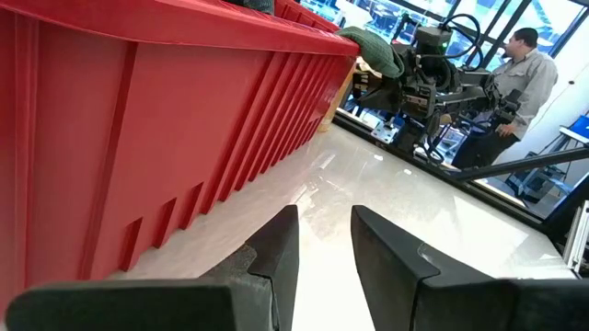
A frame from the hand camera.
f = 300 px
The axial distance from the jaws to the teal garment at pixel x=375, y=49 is 0.39 m.
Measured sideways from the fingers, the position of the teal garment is 0.11 m right.
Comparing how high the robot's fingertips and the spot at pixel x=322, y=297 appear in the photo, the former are higher.
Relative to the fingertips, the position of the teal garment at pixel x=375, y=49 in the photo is higher.
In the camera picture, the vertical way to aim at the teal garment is up.
